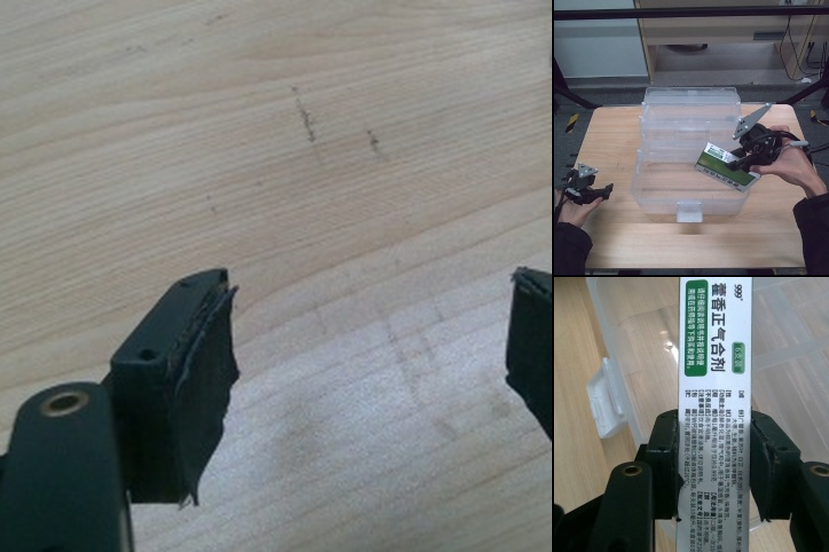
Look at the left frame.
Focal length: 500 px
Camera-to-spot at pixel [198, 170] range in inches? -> Approximately 7.4 inches.
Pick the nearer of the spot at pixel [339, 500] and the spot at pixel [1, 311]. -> The spot at pixel [339, 500].
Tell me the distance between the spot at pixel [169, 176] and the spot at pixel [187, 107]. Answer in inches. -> Approximately 1.3 inches.
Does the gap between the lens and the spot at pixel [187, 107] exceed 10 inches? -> No.
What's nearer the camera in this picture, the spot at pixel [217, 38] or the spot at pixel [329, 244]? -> The spot at pixel [329, 244].
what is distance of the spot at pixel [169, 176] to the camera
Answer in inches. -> Approximately 7.5 inches.
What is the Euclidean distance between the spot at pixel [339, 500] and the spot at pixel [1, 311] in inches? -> Approximately 5.0 inches.
